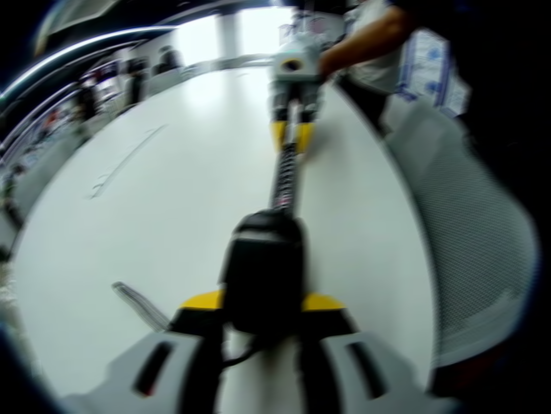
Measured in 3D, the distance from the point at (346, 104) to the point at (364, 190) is 465 mm.
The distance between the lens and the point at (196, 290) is 152 mm.
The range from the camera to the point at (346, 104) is 523 mm.
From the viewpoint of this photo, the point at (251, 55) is 3890 mm away.
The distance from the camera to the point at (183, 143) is 334 mm.
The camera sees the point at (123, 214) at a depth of 213 mm.
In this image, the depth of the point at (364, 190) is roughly 239 mm.
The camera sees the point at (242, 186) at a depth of 243 mm.
